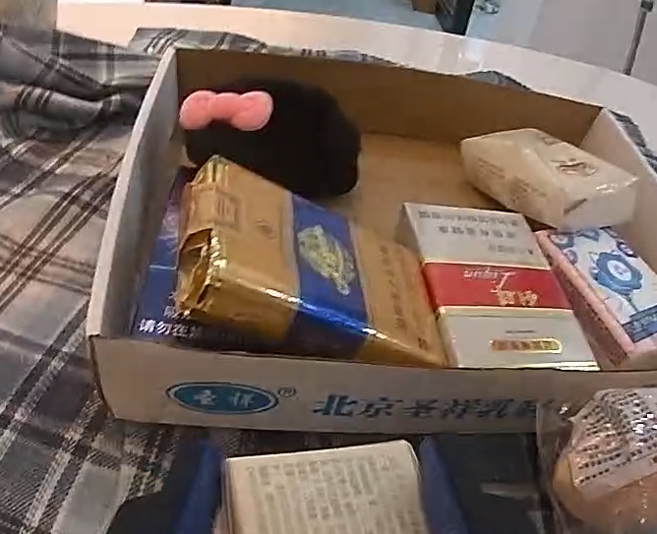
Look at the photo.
If I drew a straight line from the surface at (x=184, y=15) to the surface at (x=605, y=320), how long would it be (cm)? Format: JSON
=> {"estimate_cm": 37}
how far away is the surface at (x=612, y=30) from the surface at (x=243, y=284)
[cm] Format: JSON
=> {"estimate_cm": 158}
Locate the red-and-white box with one point. Format: JSON
=> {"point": [493, 297]}
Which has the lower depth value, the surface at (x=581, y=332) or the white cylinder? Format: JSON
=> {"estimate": null}
How far is the pink bow from me, looking through this camera (cm)? Format: JSON
=> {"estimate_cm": 21}
Where in the image do you see a bagged round bun, and how far from the camera (in cm)? Format: JSON
=> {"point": [645, 464], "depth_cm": 14}
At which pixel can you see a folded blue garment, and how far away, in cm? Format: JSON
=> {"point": null, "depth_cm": null}
